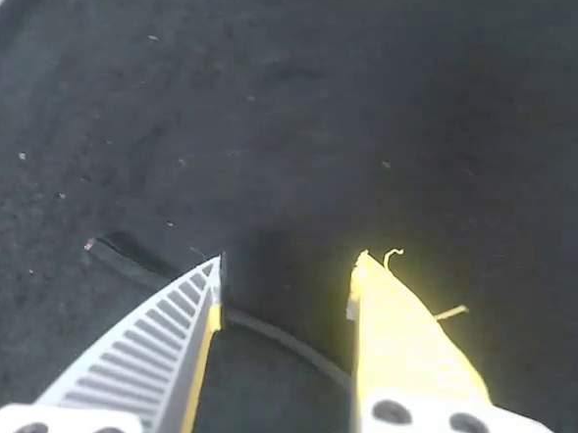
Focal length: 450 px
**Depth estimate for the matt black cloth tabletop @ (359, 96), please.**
0.151 m.

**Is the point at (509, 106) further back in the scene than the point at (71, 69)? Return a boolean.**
True

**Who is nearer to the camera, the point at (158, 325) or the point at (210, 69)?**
The point at (158, 325).

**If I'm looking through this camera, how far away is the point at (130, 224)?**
0.142 m.

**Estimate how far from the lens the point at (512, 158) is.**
0.166 m.

